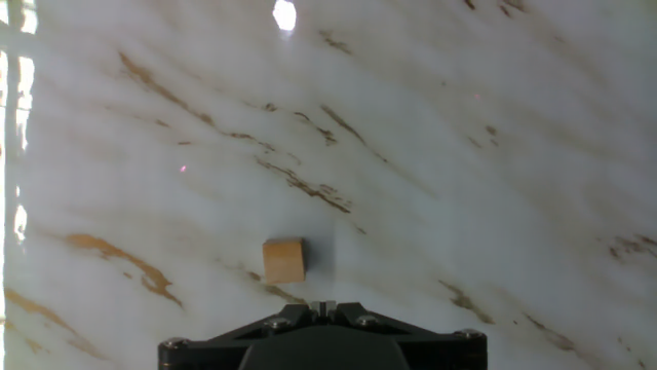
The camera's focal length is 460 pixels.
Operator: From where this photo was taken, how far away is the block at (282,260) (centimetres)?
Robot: In camera coordinates, the block at (282,260) has a depth of 34.9 cm.
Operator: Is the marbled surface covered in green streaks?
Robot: No, the streaks on the marbled surface are brown.
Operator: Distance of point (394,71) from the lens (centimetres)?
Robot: The distance between the lens and point (394,71) is 37.7 cm.
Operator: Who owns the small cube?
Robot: I can't tell from the photo who owns the cube.
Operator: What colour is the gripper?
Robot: The gripper is black.
